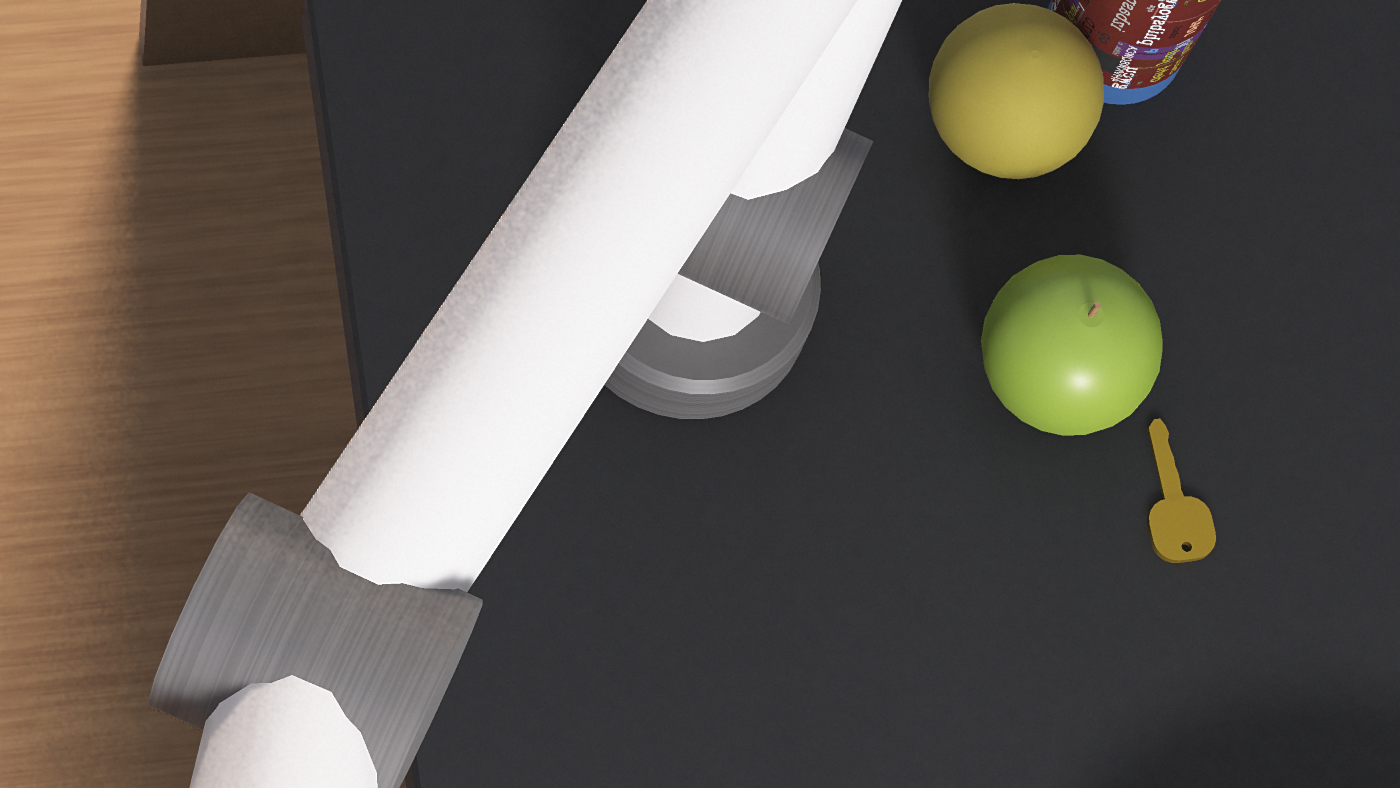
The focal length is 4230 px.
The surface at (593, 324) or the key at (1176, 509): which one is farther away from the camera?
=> the key at (1176, 509)
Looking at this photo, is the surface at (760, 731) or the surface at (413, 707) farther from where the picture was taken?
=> I'd go with the surface at (760, 731).
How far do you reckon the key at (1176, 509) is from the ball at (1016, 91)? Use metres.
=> About 0.17 m.
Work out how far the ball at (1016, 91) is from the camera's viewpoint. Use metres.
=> Roughly 1.58 m.
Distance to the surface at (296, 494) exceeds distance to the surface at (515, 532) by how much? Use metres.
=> That's about 0.78 m.
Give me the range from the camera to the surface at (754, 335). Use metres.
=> Close to 1.56 m.
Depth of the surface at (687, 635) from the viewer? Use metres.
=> I'd say 1.55 m.
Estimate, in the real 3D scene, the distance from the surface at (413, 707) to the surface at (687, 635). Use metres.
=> I get 0.33 m.
